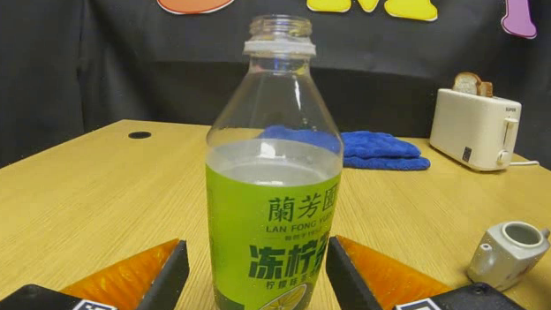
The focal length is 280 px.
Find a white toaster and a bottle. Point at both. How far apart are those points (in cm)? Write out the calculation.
White toaster: at (473, 119), depth: about 40.8 cm
Bottle: at (274, 157), depth: about 10.3 cm
Gap in the image plane: about 39.6 cm
Depth gap = 40.8 - 10.3 = 30.5 cm
Distance = sqrt(gap in the image plane^2 + depth gap^2) = sqrt(39.6^2 + 30.5^2) = 50.0 cm
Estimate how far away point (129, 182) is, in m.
0.360
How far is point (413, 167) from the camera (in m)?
0.434
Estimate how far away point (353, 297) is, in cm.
9.6
